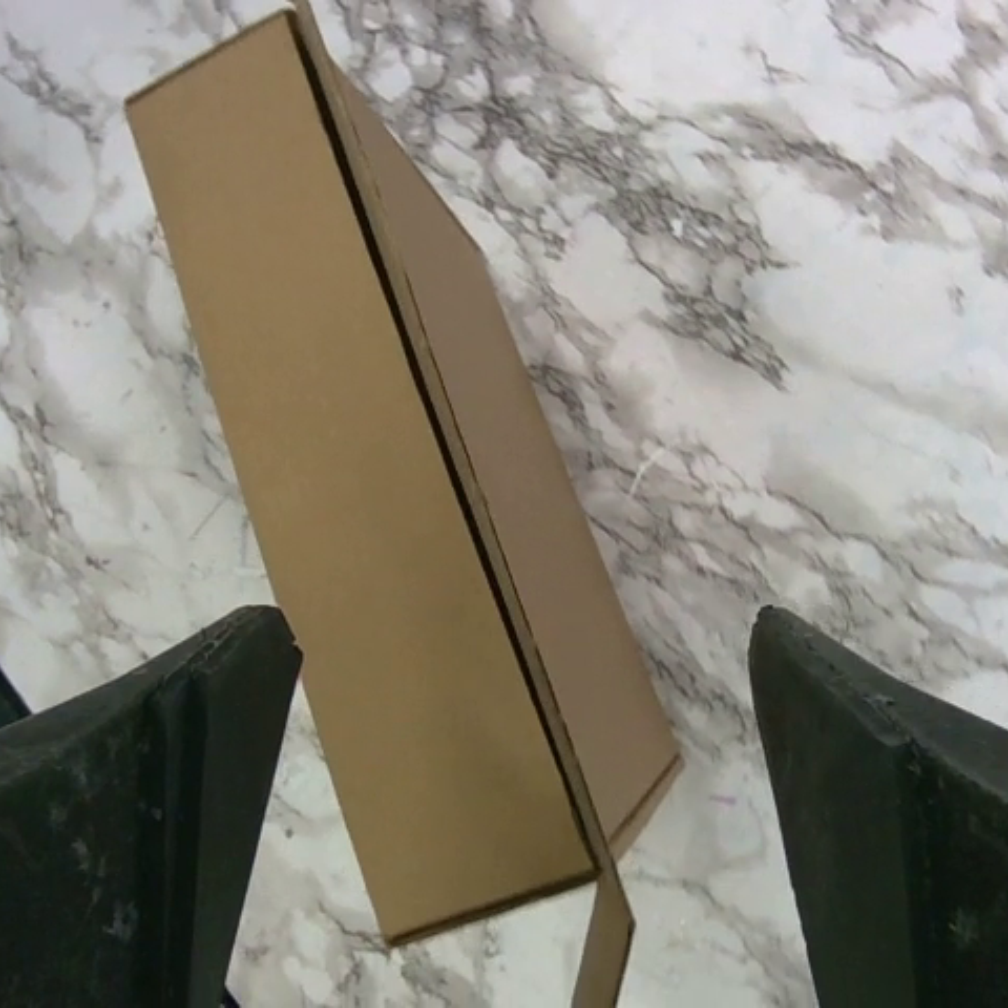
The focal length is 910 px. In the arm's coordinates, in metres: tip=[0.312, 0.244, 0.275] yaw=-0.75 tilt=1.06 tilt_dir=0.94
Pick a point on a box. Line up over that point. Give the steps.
Box: pixel (490, 723)
Where the gripper would land: (660, 653)
Error right in the image ≈ -0.026 m
Error up in the image ≈ -0.020 m
Image right, in the arm's axes = (cos(yaw), sin(yaw)) = (cos(-0.75), sin(-0.75)) = (0.732, -0.682)
Image up, in the arm's axes = (-sin(yaw), cos(yaw)) = (0.682, 0.732)
Move = error right · image right + error up · image up = -0.026 · (0.732, -0.682) + (-0.020) · (0.682, 0.732) = (-0.033, 0.003) m
New position = tip + move = (0.312, 0.244) + (-0.033, 0.003) = (0.279, 0.247) m
Distance to move = √((-0.033)² + 0.003²) = 0.033 m
Lined up before the move (within 0.02 m)? 0.033 ≥ 0.02, so no
